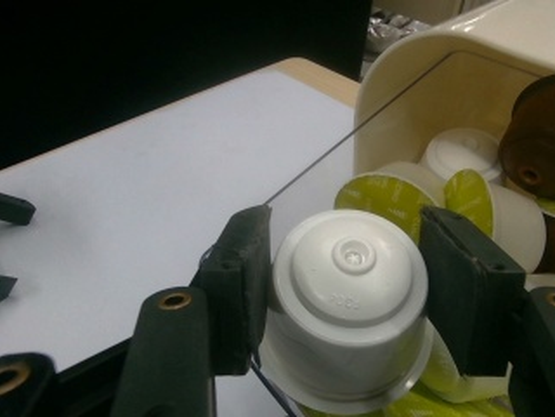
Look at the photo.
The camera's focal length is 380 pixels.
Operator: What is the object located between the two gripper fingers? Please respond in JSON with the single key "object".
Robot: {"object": "coffee capsule"}
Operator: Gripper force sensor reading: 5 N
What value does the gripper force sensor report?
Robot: The gripper force sensor reports a value of 5 N.
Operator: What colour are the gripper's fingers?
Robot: Black or very dark grey
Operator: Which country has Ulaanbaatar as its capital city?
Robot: Mongolia
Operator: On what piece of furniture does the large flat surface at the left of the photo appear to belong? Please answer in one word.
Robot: Table
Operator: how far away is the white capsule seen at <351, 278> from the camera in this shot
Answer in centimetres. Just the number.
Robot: 8.6
